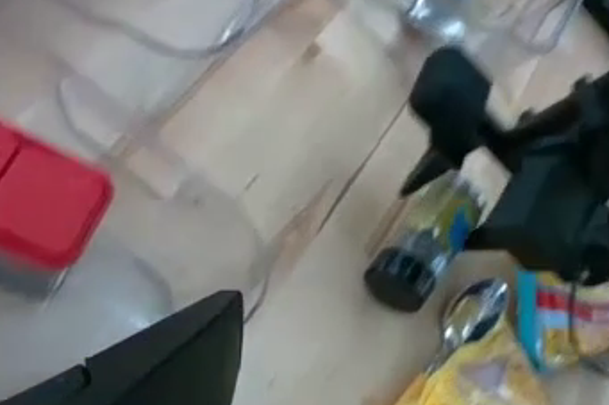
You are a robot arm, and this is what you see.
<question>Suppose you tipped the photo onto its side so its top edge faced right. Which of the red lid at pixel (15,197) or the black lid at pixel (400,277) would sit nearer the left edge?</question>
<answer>the black lid</answer>
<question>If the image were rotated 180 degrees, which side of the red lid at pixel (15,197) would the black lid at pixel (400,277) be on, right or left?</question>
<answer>left</answer>
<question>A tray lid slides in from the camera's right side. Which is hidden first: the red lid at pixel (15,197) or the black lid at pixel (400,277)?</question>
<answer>the black lid</answer>
